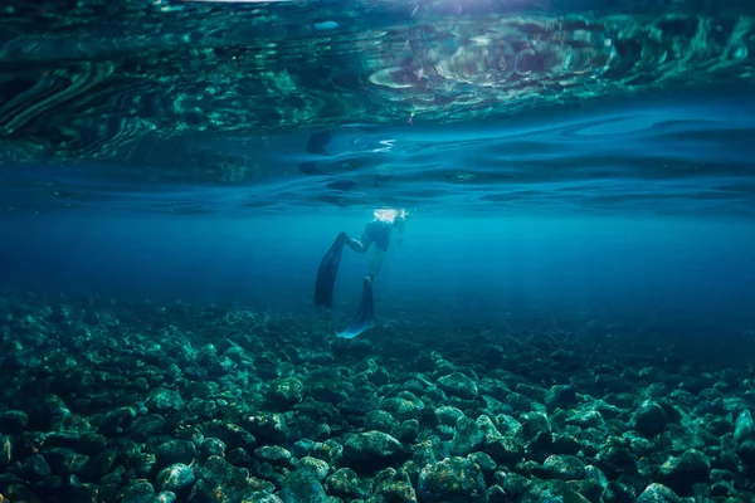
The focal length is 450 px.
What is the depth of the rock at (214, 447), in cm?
619.1
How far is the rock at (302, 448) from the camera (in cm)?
677.0
